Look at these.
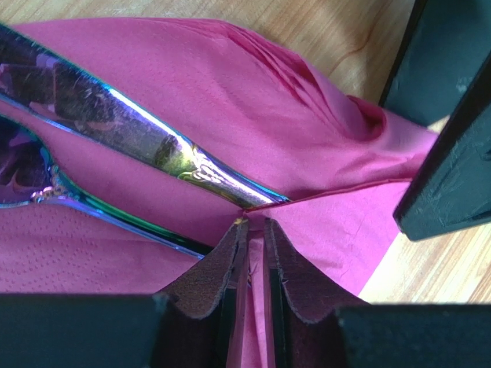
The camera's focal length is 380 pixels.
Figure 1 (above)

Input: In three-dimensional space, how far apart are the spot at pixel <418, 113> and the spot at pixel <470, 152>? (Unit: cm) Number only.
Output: 6.7
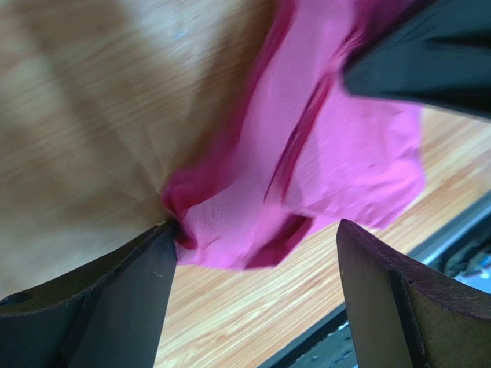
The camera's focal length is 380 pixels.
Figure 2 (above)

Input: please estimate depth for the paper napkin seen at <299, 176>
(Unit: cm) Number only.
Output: 15.8
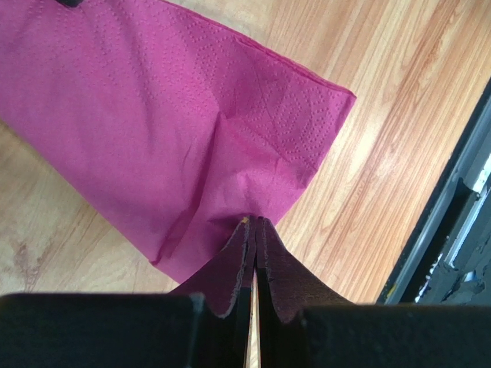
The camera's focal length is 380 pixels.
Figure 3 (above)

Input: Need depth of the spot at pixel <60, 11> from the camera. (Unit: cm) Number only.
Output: 11.8
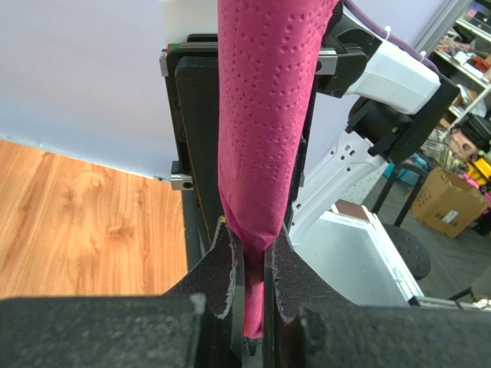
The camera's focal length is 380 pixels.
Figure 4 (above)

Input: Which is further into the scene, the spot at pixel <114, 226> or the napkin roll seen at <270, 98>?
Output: spot at pixel <114, 226>
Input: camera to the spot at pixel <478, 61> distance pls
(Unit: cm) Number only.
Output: 405.7
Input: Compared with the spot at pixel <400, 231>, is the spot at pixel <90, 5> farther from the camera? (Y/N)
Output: N
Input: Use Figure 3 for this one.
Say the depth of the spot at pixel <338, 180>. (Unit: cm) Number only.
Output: 19.9
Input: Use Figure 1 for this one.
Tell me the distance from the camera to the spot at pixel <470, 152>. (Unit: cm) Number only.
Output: 9.8
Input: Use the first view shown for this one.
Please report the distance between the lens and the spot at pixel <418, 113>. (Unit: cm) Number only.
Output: 15.9
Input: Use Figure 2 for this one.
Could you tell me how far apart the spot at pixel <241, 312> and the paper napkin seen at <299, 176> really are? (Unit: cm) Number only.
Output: 10.5
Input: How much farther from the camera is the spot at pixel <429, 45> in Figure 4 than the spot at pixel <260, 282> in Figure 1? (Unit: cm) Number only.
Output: 57.9
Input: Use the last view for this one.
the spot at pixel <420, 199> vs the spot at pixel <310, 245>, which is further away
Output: spot at pixel <420, 199>
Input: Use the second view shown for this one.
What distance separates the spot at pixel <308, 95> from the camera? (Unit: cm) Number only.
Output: 14.4
